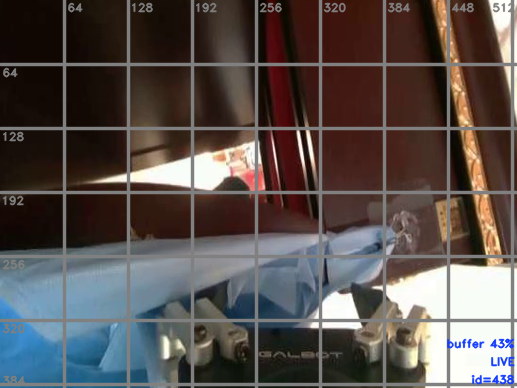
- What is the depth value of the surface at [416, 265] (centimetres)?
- 25.5 cm
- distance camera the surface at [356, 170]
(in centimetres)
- 26.8 cm
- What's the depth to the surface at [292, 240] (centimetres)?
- 21.5 cm
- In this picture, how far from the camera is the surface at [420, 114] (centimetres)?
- 27.3 cm
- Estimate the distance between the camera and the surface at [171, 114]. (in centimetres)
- 102.8 cm
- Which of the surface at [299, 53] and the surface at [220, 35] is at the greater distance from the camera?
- the surface at [220, 35]
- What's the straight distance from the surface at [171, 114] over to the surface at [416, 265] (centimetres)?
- 91.3 cm
